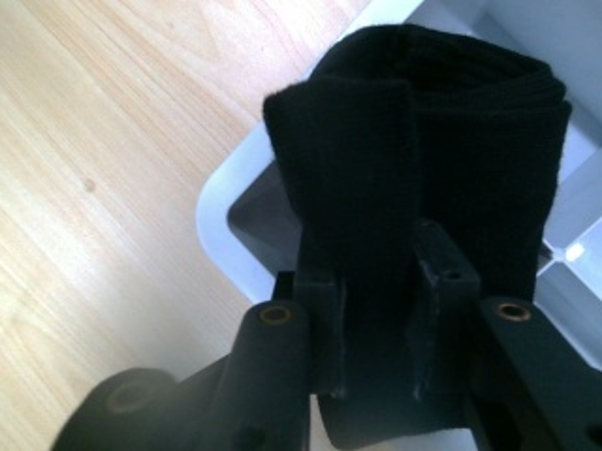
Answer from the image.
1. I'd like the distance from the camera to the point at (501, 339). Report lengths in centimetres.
Around 6.0 cm.
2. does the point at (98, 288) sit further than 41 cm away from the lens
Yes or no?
No.
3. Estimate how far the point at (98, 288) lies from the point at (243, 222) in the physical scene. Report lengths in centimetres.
Around 12.9 cm.
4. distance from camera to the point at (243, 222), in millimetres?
Around 116 mm.
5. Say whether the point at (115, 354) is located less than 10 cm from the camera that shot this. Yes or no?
No.
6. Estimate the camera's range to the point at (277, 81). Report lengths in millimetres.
Around 182 mm.
